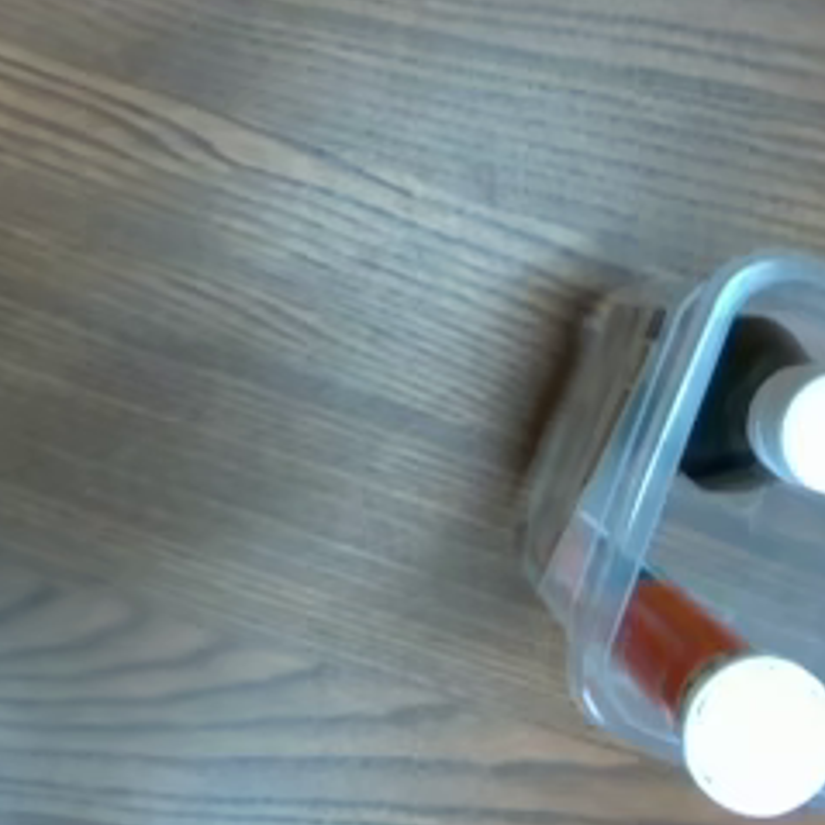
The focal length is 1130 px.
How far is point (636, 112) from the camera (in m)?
0.381
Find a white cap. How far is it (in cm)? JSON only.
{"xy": [764, 730], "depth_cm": 24.2}
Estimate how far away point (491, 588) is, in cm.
38.0
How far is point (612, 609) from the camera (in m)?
0.296
